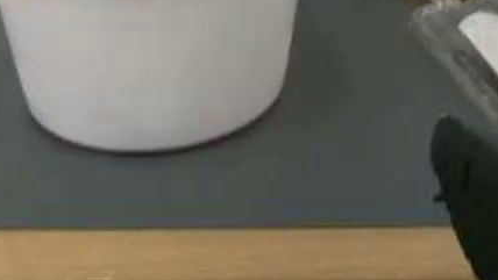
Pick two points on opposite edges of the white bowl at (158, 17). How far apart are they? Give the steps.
Physical size ≈ 17.9 cm
Opposite edges: (5, 29), (296, 7)
Size in pixels = √((296 − 5)² + (29 − 7)²) = 292 px
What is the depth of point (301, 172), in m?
0.33
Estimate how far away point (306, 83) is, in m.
0.42
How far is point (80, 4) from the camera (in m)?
0.30
